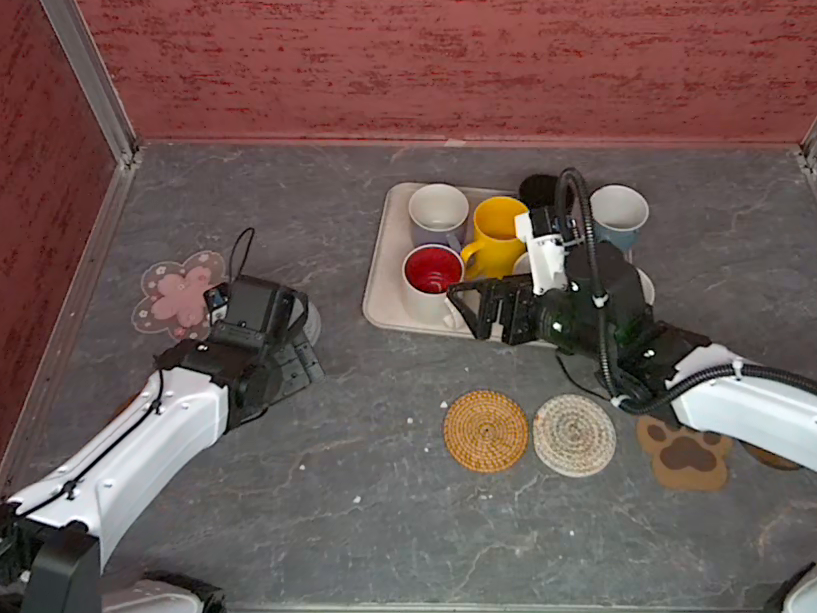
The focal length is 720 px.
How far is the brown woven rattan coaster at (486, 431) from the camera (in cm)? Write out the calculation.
Endpoints: (456, 402), (515, 460)
Real size ≈ 10.2 cm
Apparent size = √((515 - 456)² + (460 - 402)²) = 83 px
Distance = focal length · real size / apparent size = 720 · 10.2 / 83 = 88.5 cm
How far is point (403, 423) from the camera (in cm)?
93.1
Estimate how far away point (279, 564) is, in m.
0.822
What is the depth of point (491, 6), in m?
1.050
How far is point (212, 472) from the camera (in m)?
0.889
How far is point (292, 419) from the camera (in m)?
0.934
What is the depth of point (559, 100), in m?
1.196
